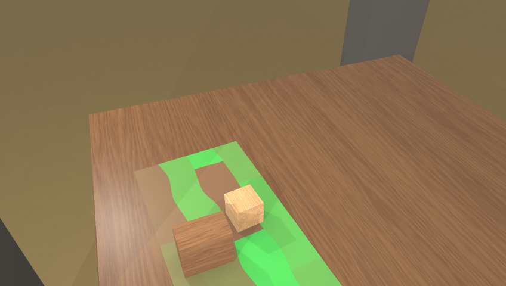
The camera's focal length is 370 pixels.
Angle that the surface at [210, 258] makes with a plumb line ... 0°
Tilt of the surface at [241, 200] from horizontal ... 0°
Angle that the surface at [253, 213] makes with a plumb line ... 0°
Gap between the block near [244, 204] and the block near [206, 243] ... 23 mm
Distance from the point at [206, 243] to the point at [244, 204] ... 98 mm
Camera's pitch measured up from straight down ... 51°
